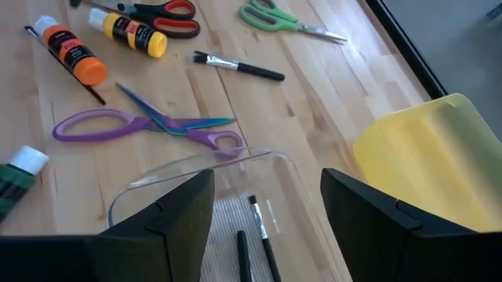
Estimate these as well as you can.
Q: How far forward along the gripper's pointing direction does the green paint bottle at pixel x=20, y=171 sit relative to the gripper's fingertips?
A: About 0.121 metres
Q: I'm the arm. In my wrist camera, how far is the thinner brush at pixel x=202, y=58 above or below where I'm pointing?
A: 0.035 metres up
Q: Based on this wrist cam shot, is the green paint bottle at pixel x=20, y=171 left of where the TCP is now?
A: Yes
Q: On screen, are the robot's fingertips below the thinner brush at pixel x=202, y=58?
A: Yes
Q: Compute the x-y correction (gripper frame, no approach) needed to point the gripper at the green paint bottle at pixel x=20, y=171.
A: 0.231 metres to the left; 0.058 metres down
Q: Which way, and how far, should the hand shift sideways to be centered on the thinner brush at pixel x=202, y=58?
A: 0.080 metres to the left
